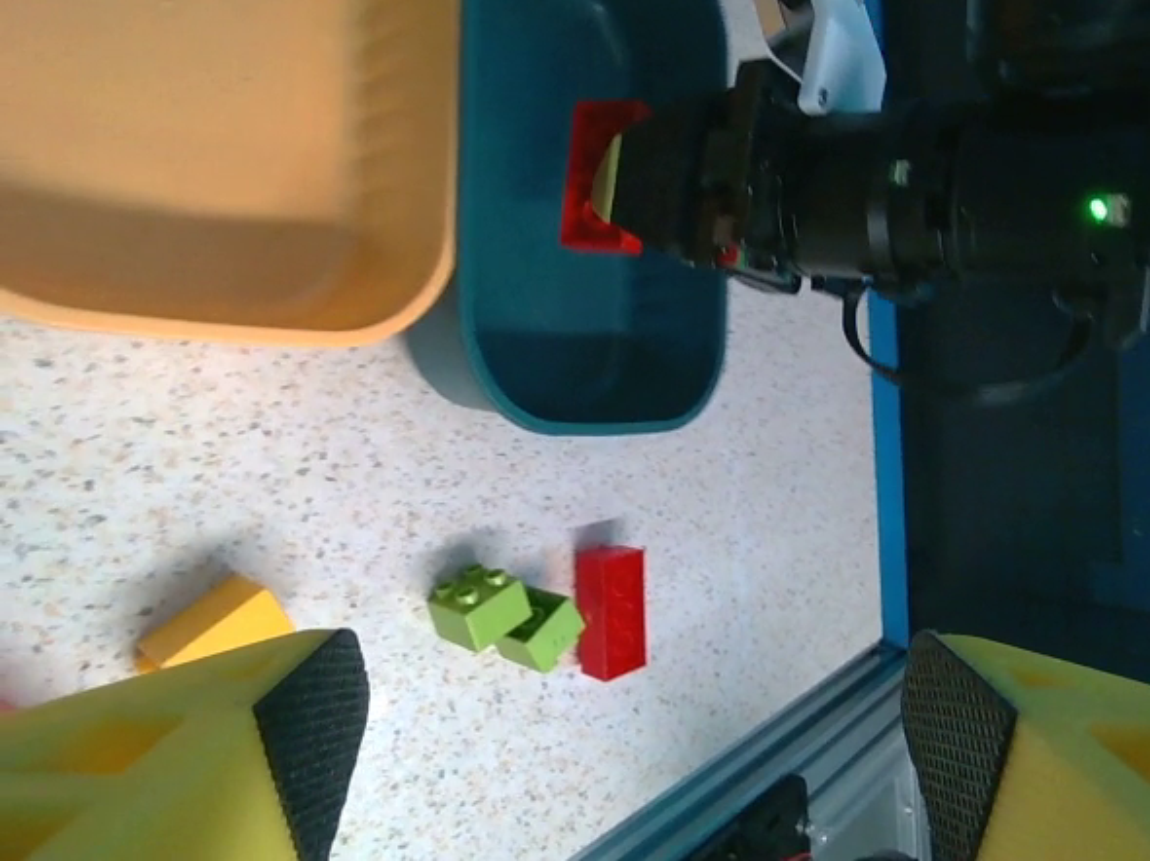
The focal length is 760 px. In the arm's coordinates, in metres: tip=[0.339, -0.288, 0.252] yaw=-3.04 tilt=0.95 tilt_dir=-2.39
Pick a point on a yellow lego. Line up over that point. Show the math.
Yellow lego: at (240, 612)
Spot straight below the gripper: (118, 510)
Gap right in the picture ≈ 0.029 m
Gap up in the picture ≈ -0.034 m
Picture right, in the arm's axes = (cos(yaw), sin(yaw)) = (cos(-3.04), sin(-3.04)) = (-0.995, -0.101)
Picture up, in the arm's axes = (-sin(yaw), cos(yaw)) = (0.101, -0.995)
Move = gap right × picture right + gap up × picture up = 0.029 × (-0.995, -0.101) + (-0.034) × (0.101, -0.995) = (-0.032, 0.031) m
New position = tip + move = (0.339, -0.288) + (-0.032, 0.031) = (0.307, -0.257) m
Distance to move = √((-0.032)² + 0.031²) = 0.045 m
Lined up before the move (within 0.02 m)? 0.045 ≥ 0.02, so no
